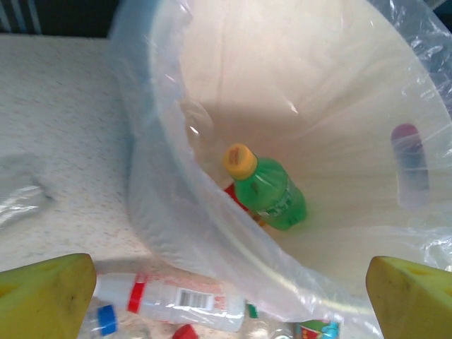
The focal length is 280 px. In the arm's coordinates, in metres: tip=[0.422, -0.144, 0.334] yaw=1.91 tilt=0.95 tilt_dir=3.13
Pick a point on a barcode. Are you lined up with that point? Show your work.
Barcode: at (193, 299)
Where the gripper would land if it went straight down: (130, 278)
Gap right in the image ≈ 0.075 m
Gap up in the image ≈ -0.022 m
Image right, in the arm's axes = (cos(yaw), sin(yaw)) = (cos(1.91), sin(1.91)) = (-0.333, 0.943)
Image up, in the arm's axes = (-sin(yaw), cos(yaw)) = (-0.943, -0.333)
Move = gap right × image right + gap up × image up = 0.075 × (-0.333, 0.943) + (-0.022) × (-0.943, -0.333) = (-0.004, 0.078) m
Target = tip + move = (0.422, -0.144) + (-0.004, 0.078) = (0.418, -0.066) m
Distance to move = √((-0.004)² + 0.078²) = 0.078 m
Lined up (within 0.02 m)? 0.078 ≥ 0.02, so no
